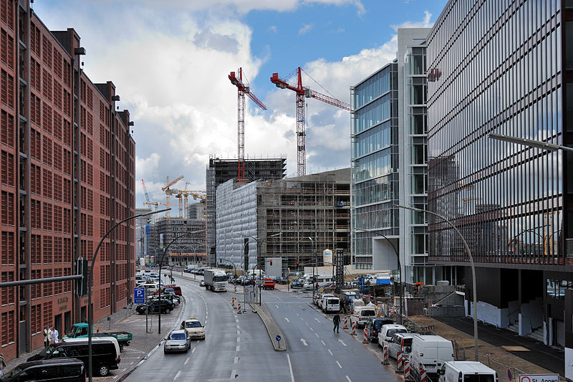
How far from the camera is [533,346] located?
41.6m

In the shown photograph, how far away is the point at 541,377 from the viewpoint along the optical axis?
898 inches

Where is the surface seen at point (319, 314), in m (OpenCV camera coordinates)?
(3.38, 12.84, 65.56)

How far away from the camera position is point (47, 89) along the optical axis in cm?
4669

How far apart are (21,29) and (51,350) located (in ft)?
70.7

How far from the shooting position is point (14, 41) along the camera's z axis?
129 feet

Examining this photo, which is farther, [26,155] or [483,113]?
[483,113]

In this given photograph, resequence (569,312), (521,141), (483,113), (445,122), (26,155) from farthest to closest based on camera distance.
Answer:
(445,122) → (483,113) → (26,155) → (569,312) → (521,141)

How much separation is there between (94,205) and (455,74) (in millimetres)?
38111

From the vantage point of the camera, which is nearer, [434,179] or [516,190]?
[516,190]

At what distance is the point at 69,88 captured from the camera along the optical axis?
53.3 m

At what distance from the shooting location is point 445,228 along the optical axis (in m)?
63.8

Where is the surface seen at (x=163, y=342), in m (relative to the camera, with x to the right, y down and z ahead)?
(-9.06, 11.20, 46.66)

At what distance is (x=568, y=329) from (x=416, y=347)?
823cm

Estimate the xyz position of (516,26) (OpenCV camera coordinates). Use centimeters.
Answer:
(1607, -1145, 4416)

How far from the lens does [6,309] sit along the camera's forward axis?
1469 inches

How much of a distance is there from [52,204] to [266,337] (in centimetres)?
1916

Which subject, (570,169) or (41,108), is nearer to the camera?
(570,169)

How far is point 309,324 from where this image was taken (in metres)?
57.1

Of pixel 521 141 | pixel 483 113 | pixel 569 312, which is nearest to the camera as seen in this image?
pixel 521 141

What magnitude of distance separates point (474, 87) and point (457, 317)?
22.5 metres

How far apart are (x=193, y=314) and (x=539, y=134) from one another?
40.8 meters

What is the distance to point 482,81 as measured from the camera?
52.5 m
